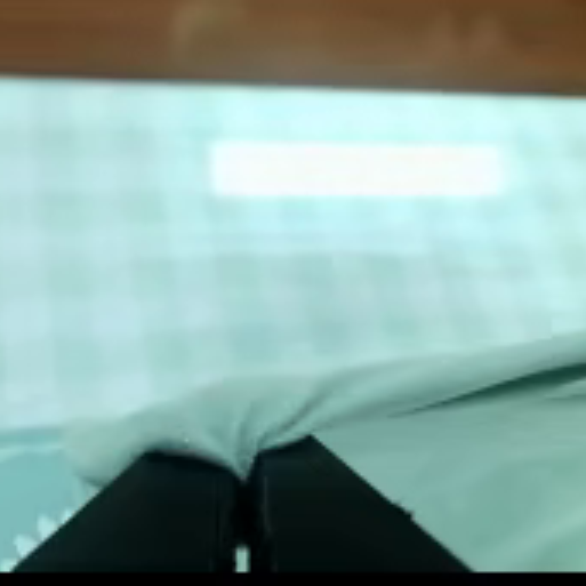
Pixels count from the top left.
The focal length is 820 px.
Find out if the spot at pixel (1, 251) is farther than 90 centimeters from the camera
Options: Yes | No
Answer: No
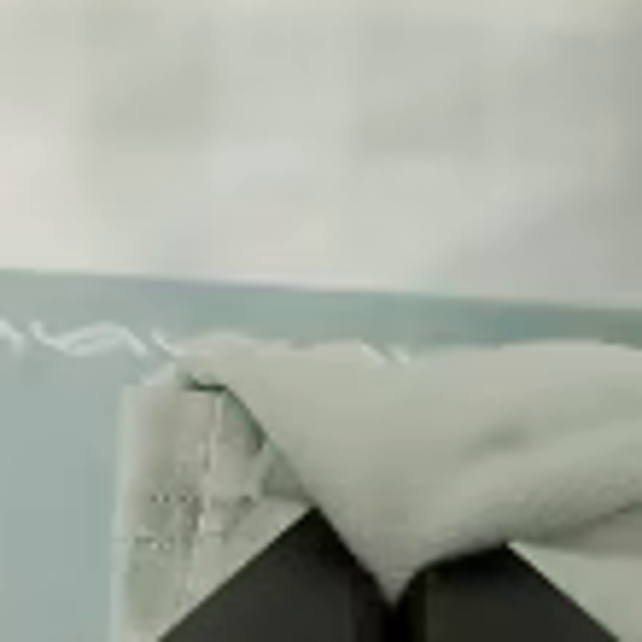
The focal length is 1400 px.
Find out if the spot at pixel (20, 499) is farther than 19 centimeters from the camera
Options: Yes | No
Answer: Yes
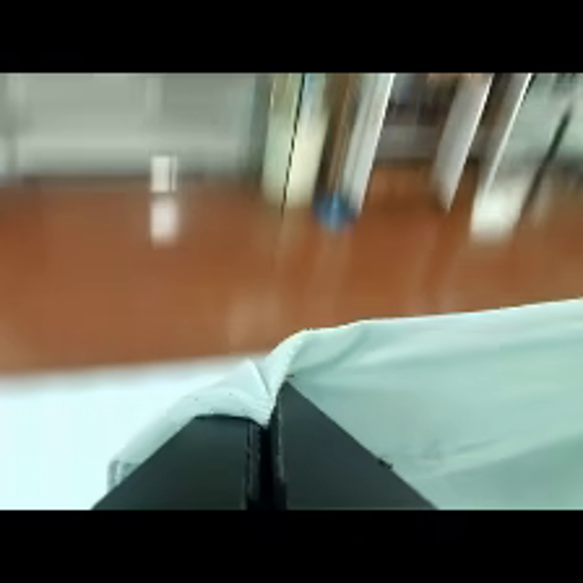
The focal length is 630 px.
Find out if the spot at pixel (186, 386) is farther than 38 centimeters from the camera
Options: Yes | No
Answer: Yes
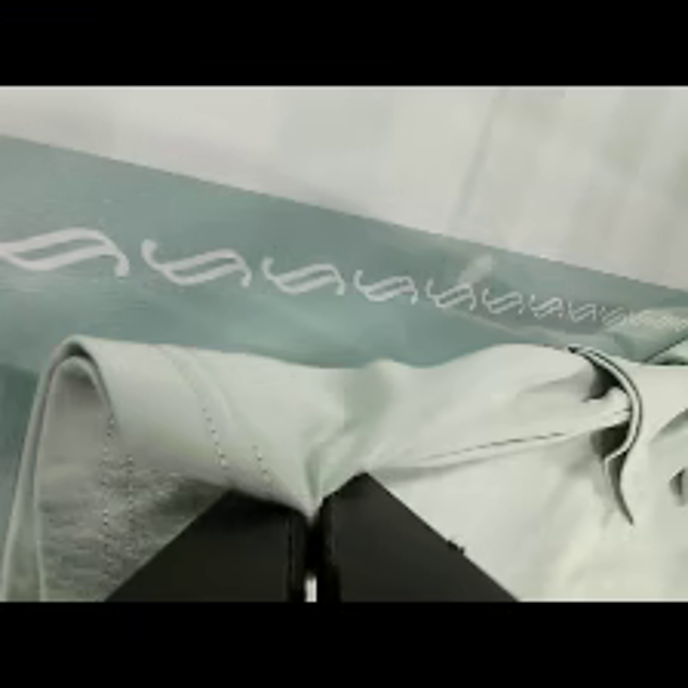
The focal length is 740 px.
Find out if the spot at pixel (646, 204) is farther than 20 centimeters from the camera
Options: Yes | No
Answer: Yes
